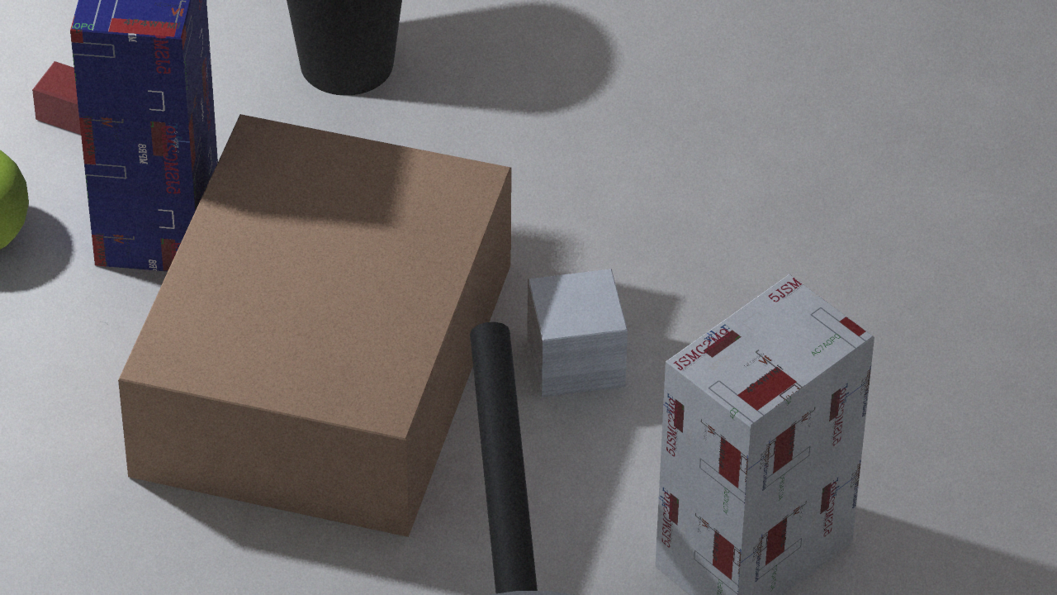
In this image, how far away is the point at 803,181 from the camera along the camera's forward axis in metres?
2.386

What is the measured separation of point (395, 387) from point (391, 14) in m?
0.326

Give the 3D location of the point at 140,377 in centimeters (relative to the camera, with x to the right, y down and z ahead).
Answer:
(-21.4, 4.4, 216.0)

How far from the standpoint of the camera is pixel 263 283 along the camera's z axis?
2.209 meters

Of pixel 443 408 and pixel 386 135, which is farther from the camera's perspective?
pixel 386 135

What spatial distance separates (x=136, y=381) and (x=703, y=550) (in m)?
0.325

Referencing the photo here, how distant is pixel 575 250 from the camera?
2.344 metres

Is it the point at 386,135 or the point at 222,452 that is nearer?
the point at 222,452

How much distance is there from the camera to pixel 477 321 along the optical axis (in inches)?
89.23

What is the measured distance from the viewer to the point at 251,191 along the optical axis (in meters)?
2.258

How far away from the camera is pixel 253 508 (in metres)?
2.205

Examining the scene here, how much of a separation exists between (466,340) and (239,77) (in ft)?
0.966

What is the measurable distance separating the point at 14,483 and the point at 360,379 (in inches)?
8.45

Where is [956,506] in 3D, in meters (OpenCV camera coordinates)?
(0.242, 0.118, 2.211)

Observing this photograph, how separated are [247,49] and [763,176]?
338 millimetres

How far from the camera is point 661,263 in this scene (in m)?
2.338

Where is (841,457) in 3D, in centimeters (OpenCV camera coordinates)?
(17.0, 8.6, 212.1)

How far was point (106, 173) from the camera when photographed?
2273mm

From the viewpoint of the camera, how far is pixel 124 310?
90.87 inches

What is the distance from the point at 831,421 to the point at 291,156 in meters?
0.384

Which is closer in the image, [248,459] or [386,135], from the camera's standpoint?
[248,459]
